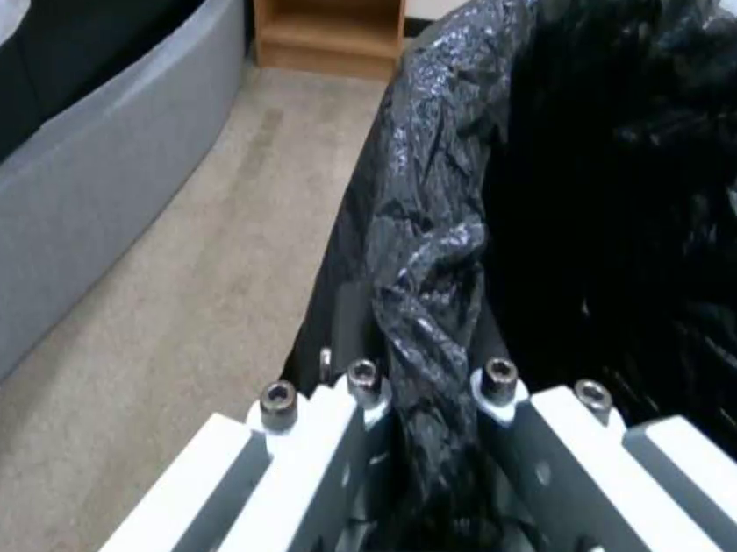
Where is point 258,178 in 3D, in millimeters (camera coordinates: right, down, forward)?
(-220, -147, 858)

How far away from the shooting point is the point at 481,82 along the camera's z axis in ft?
0.411

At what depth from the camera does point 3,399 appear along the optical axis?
520 millimetres

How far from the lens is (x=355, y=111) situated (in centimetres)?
106.8

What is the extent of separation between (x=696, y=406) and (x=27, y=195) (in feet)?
2.192

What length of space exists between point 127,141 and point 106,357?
0.254 metres

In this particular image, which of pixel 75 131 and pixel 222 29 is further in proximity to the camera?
pixel 222 29

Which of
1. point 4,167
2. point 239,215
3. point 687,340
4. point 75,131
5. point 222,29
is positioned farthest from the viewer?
point 222,29

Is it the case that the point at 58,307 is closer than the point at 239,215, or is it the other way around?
the point at 58,307

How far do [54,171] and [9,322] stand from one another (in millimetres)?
152

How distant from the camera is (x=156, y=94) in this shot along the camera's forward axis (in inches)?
27.82

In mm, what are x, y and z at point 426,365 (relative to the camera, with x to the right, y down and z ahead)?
(13, 14, 92)

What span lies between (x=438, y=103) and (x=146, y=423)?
1.715ft

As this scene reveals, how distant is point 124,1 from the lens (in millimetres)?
661

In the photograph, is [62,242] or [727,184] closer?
[727,184]

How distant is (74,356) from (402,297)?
0.622 m

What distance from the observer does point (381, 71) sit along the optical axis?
1.173 m

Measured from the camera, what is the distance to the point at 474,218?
110 millimetres

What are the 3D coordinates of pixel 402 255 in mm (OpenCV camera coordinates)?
(8, -4, 102)

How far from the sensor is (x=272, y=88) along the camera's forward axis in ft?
3.623

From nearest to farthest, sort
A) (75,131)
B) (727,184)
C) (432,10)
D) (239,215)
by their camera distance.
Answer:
(727,184)
(75,131)
(239,215)
(432,10)

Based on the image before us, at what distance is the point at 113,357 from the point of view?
1.879ft

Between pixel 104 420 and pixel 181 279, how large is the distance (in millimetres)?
201
